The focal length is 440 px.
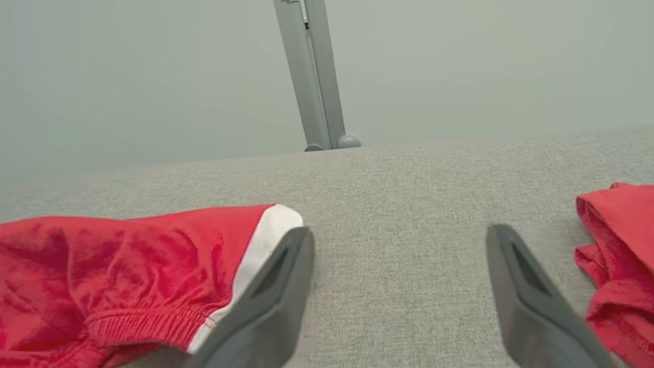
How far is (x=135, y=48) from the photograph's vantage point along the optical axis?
733 millimetres

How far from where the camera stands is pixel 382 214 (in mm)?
322

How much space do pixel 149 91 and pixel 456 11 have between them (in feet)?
1.674

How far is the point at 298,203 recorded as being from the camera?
0.355m

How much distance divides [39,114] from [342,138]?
20.89 inches

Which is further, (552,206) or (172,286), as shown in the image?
(552,206)

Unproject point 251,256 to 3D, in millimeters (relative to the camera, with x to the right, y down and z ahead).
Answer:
(-38, 38, 230)

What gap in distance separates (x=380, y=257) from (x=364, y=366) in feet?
0.267

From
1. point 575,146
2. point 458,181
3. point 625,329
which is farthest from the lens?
point 575,146

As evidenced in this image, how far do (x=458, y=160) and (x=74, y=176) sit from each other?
399 millimetres

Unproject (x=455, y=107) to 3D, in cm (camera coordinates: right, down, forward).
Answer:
(21.4, -12.7, 71.1)

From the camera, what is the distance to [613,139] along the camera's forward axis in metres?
0.385

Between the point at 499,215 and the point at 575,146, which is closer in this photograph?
the point at 499,215

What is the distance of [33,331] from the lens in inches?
9.22

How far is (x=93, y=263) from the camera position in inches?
9.11

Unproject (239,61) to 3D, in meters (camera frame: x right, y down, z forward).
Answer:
(-0.136, -0.192, 0.719)

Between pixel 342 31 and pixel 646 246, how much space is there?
568 mm

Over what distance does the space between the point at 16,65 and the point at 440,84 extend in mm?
697

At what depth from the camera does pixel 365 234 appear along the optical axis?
30.3cm

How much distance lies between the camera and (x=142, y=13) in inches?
27.71

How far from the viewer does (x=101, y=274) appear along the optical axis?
23.3 centimetres

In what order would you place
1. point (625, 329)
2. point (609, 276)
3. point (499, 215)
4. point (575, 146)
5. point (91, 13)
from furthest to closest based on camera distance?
point (91, 13) > point (575, 146) > point (499, 215) > point (609, 276) > point (625, 329)

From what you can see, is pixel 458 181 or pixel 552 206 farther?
pixel 458 181
